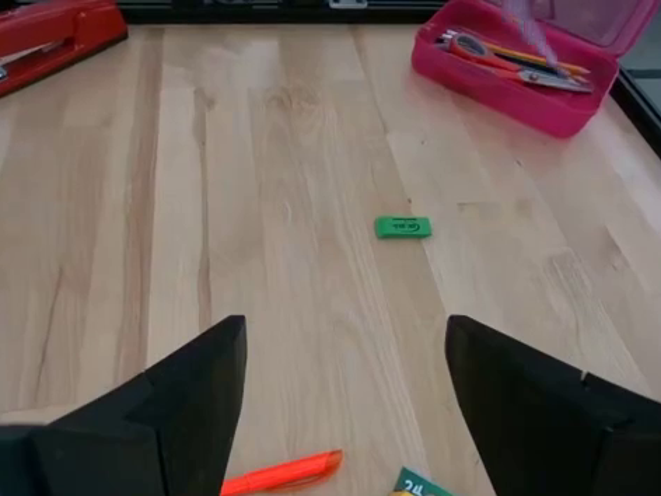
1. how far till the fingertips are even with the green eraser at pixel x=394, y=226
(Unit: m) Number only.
0.291
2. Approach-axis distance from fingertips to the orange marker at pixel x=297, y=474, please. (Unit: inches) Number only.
4.8
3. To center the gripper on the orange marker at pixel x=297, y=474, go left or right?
left
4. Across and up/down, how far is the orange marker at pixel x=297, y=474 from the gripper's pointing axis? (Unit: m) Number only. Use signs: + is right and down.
(-0.013, 0.174)
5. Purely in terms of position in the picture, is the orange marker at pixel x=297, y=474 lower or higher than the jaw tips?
lower
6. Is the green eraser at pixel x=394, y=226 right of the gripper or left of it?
right
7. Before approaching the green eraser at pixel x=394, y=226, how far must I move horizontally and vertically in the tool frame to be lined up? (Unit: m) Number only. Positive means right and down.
(0.071, 0.063)
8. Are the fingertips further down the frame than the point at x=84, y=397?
no
